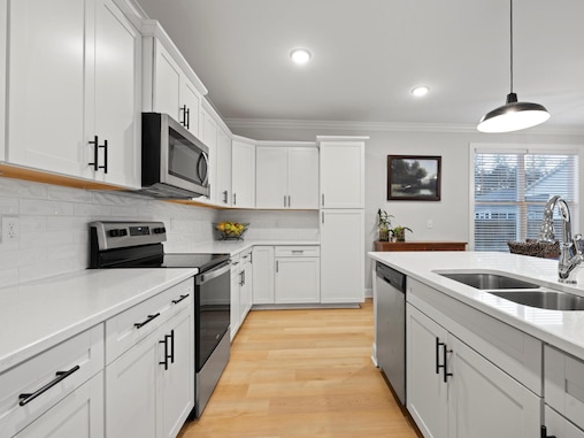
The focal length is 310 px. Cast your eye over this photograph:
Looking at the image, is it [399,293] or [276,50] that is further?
[276,50]

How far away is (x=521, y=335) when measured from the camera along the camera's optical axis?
0.79 m

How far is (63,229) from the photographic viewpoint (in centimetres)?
163

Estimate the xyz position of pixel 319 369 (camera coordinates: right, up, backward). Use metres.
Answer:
(0.22, -1.18, -2.38)

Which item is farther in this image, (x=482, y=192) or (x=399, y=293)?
(x=482, y=192)

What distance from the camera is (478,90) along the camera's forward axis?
3356 mm

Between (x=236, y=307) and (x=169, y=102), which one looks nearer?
(x=169, y=102)

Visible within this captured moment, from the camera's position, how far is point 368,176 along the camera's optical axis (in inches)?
182

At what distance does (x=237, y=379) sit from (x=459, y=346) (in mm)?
1690

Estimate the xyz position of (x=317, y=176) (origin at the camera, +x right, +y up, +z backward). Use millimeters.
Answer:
(381, 597, -4270)

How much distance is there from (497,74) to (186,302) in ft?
11.6

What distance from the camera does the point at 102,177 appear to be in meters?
1.50

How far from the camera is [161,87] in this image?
76.8 inches

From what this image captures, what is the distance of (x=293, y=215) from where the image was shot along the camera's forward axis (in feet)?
15.0

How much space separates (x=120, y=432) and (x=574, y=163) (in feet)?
21.2

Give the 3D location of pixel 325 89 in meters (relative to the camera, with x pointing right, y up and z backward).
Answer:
(0.40, 1.48, -3.46)

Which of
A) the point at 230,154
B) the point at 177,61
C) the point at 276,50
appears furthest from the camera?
the point at 230,154

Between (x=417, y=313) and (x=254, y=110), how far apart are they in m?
3.52

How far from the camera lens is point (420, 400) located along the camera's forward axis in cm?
152

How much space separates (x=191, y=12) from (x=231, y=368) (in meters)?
2.68

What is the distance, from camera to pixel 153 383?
4.31ft

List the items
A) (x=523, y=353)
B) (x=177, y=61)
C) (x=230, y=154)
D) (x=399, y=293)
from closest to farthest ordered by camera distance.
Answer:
1. (x=523, y=353)
2. (x=399, y=293)
3. (x=177, y=61)
4. (x=230, y=154)

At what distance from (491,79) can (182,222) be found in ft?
11.7
